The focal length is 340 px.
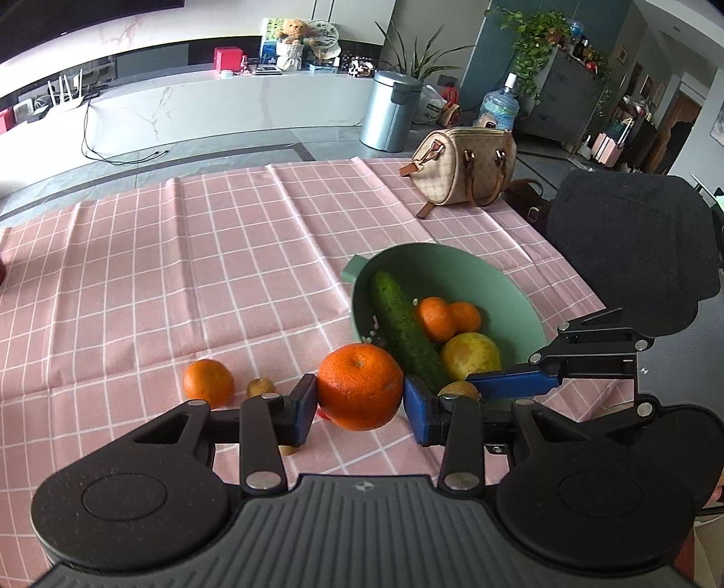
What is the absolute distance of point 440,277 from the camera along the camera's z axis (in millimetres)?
367

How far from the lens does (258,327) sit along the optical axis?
1.065ft

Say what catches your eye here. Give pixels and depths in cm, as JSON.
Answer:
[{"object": "yellow pear", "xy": [471, 358], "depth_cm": 28.8}, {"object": "patterned handbag", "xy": [462, 170], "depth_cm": 50.5}, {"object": "dark chair", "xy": [634, 244], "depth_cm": 40.4}]

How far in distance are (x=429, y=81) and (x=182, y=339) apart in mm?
2368

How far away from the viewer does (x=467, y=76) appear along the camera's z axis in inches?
78.97

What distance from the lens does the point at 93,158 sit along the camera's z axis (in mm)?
1086

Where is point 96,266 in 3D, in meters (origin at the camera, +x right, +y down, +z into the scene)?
(-0.332, -0.045, 0.322)

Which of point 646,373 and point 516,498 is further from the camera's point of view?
point 646,373

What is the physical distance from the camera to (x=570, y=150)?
9.284ft

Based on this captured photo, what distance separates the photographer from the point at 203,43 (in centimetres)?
117.6

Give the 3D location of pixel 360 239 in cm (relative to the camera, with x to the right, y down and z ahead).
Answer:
(-0.4, -8.5, 44.9)

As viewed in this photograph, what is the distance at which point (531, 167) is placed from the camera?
2080mm

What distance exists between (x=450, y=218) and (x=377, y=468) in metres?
0.41

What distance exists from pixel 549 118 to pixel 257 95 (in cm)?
240.6

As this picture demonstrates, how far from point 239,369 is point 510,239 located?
47.3 centimetres

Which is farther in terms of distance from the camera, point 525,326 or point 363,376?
point 525,326

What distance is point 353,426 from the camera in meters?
0.14

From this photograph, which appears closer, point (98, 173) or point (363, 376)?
point (363, 376)
